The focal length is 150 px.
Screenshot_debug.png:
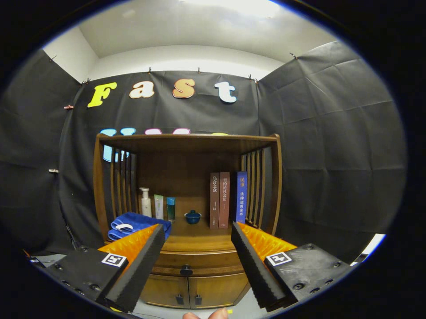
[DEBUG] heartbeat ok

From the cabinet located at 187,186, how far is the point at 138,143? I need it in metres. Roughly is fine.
0.36
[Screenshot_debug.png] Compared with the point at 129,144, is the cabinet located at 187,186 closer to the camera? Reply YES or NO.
NO
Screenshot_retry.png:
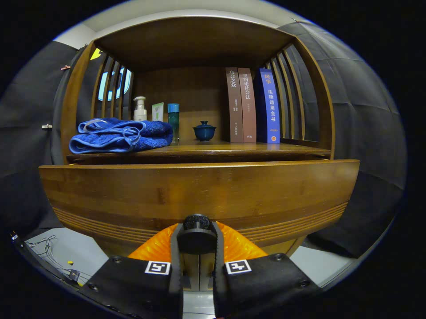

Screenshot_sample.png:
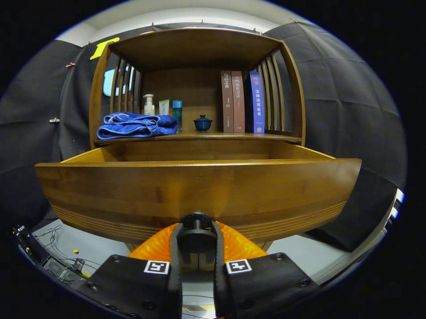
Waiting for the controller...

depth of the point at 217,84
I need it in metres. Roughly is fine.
0.59
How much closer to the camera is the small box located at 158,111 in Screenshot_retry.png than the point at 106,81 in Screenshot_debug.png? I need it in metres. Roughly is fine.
0.63
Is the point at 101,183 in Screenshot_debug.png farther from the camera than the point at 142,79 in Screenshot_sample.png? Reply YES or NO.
NO
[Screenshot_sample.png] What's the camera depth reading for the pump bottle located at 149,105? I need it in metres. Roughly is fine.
0.49
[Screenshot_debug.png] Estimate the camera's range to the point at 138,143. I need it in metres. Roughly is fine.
0.42
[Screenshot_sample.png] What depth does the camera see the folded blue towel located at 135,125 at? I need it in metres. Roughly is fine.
0.28
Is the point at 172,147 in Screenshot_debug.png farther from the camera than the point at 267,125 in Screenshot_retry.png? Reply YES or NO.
YES
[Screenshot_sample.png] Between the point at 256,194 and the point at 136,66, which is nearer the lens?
point at 256,194
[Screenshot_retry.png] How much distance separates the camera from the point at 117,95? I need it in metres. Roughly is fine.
0.37
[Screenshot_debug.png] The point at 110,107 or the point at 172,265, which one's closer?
point at 172,265
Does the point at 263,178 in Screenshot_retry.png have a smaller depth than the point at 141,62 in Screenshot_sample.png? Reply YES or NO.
YES
